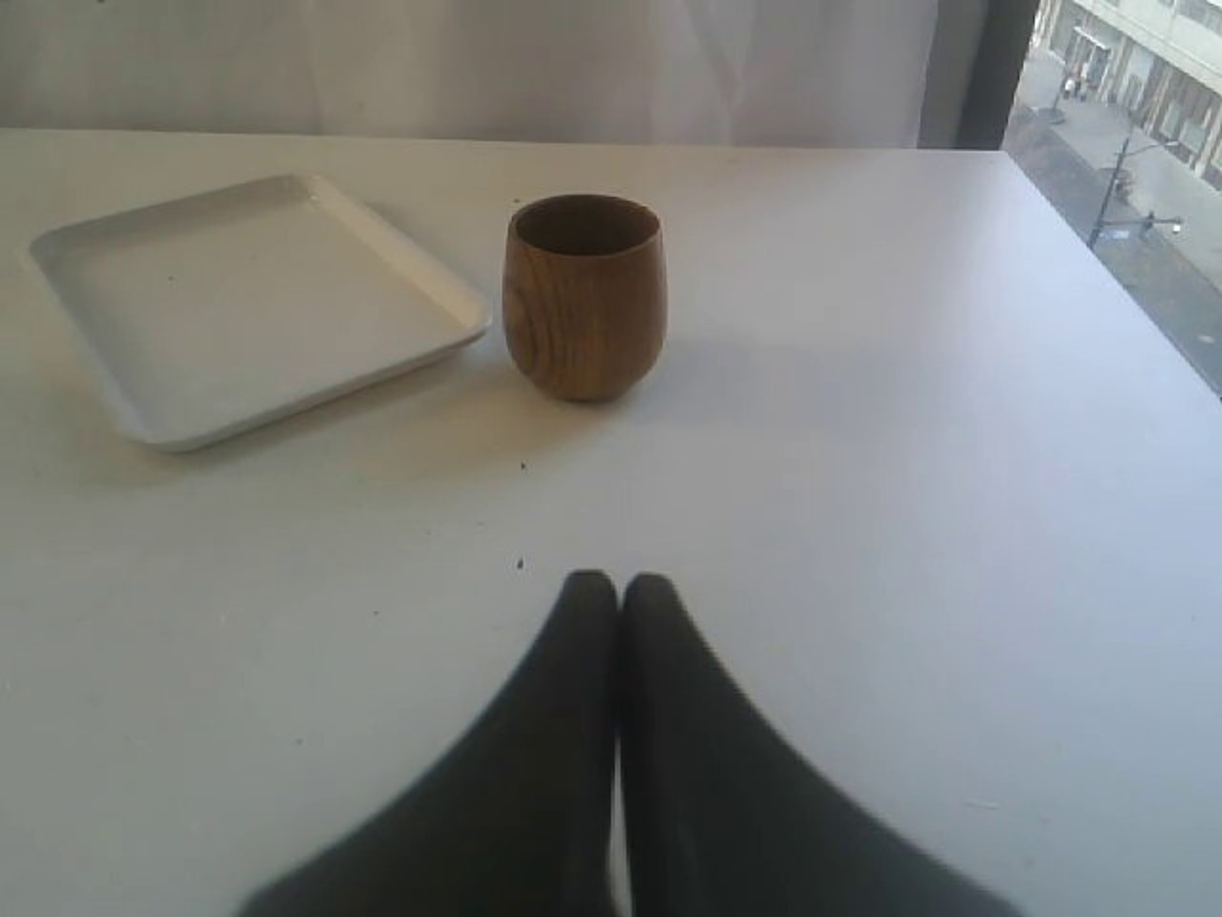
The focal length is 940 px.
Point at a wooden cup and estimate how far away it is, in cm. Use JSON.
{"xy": [585, 297], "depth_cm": 41.9}
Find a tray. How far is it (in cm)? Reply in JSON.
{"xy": [249, 306], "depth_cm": 52.4}
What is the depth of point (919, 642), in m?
0.347
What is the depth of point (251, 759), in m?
0.302
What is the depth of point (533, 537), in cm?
38.7
